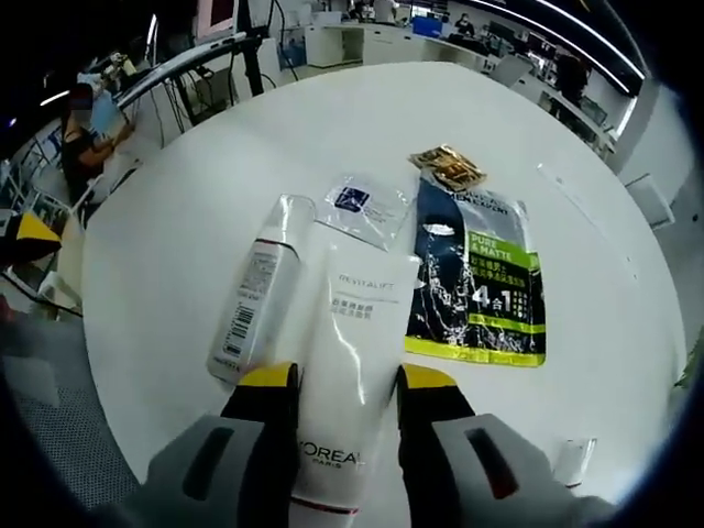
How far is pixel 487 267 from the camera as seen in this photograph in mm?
153

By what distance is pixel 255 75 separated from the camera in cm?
43.6

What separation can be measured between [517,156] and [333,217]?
0.940 ft

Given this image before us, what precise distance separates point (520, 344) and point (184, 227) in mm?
297

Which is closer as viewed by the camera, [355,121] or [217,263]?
[217,263]

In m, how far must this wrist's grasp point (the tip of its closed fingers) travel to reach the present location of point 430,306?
0.05

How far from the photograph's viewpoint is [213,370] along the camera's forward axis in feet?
0.32

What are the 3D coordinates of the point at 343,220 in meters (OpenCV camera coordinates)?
(-0.004, -0.034, 0.177)

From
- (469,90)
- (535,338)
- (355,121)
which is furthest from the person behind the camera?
(469,90)

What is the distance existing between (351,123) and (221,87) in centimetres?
189.7

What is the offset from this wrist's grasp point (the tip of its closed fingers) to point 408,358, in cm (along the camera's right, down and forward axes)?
(2.4, 0.1, 0.1)

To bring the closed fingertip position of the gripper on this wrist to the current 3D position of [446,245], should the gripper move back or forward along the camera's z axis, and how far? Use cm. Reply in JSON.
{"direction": "forward", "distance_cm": 3.6}

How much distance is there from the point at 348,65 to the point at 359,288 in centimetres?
376.7

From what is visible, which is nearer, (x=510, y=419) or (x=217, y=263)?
(x=510, y=419)

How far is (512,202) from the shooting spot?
191 mm

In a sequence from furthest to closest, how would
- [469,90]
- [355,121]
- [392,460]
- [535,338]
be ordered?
[469,90], [355,121], [535,338], [392,460]

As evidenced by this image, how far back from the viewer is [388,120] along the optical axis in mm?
259

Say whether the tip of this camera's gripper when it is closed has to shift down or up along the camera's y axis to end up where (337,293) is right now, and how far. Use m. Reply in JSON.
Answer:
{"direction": "up", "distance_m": 0.040}

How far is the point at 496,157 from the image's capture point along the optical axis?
0.23m

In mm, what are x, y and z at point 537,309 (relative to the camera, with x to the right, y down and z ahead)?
(146, 35, 134)

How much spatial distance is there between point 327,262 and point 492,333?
0.12 m

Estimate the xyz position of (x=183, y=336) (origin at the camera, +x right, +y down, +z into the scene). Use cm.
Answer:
(-12.0, 5.2, 13.1)

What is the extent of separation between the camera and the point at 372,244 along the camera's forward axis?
166 mm

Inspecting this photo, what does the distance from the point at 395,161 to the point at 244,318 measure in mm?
195

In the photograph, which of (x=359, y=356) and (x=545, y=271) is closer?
(x=359, y=356)

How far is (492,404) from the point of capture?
0.11 m

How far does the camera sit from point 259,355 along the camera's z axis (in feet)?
0.35
